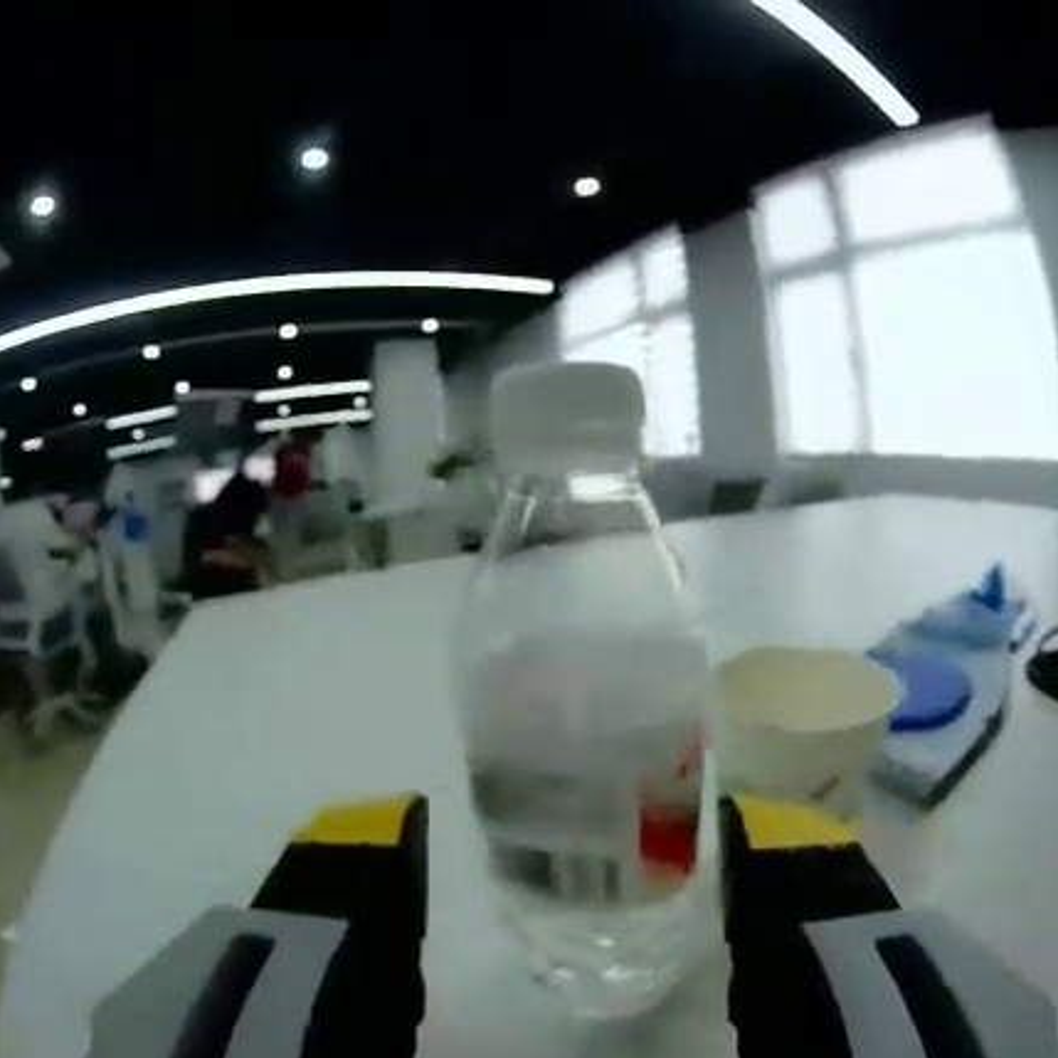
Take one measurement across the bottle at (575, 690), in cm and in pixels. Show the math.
True size: about 4.7 cm
Opposite edges: (457, 690), (706, 690)
Apparent size = 706 - 457 = 249 px
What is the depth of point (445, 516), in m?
3.110
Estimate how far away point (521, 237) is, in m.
3.689
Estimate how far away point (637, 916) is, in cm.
9.8
